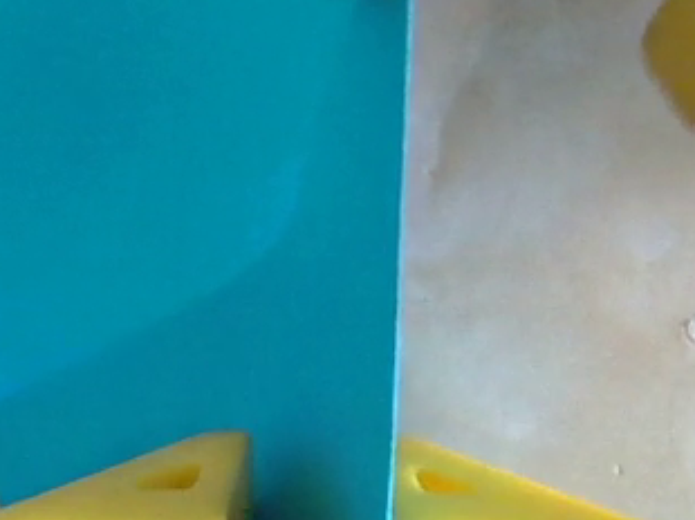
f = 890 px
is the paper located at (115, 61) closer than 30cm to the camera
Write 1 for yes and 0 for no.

1

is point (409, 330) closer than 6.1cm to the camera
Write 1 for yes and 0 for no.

0

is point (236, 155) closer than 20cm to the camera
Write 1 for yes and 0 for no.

1

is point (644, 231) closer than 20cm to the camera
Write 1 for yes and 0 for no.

1

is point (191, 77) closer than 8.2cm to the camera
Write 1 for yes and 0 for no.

0

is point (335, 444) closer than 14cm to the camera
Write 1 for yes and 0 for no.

1

